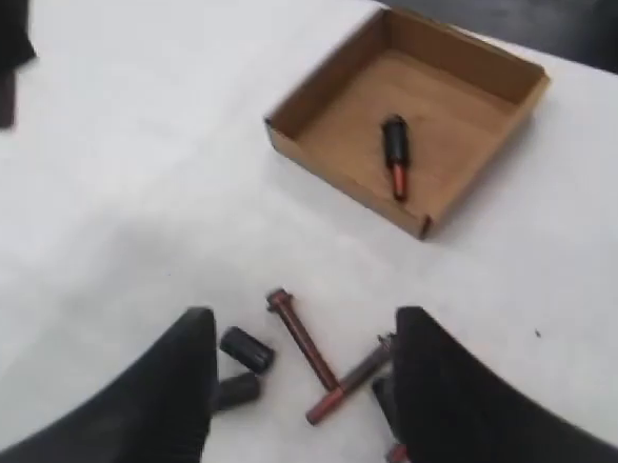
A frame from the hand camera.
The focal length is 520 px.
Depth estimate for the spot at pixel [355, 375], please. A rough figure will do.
13 inches
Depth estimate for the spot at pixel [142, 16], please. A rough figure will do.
20 inches
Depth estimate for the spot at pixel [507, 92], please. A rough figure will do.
16 inches
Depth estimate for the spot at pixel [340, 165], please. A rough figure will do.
16 inches
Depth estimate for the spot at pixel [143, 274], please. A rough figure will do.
15 inches
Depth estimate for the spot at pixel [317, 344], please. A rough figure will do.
14 inches
